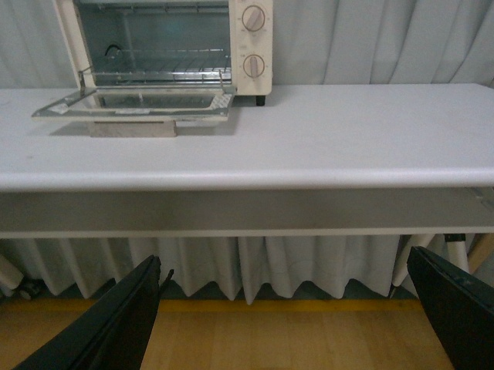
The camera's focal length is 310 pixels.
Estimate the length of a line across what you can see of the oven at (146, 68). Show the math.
Real size ≈ 36.7 cm
Edges: (72, 68), (272, 68)
Size in pixels = 272 - 72 = 200 px
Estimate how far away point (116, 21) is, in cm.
63.1
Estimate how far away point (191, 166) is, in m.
0.38
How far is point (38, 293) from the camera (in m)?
0.99
